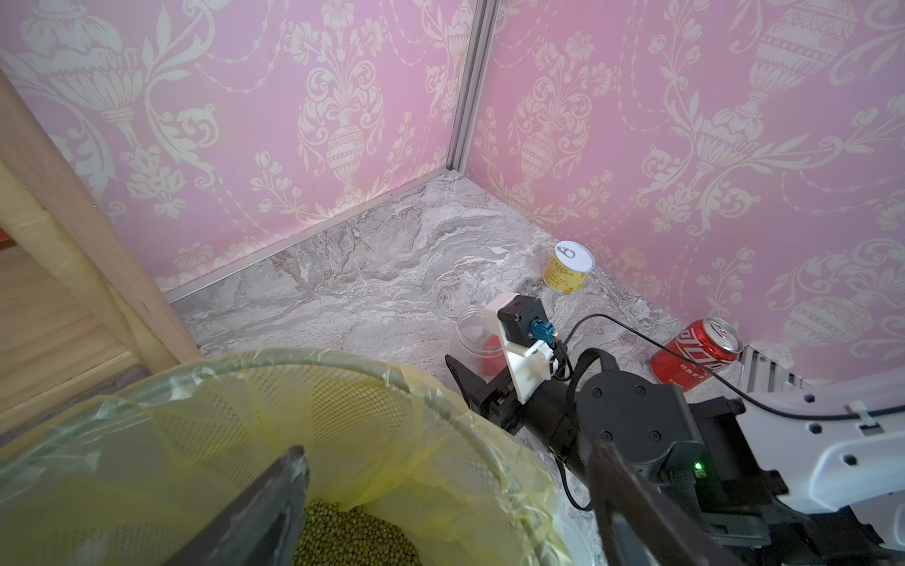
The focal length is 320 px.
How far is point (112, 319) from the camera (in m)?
0.177
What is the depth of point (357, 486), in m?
0.255
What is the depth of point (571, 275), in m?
0.566
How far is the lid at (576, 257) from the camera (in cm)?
55.8
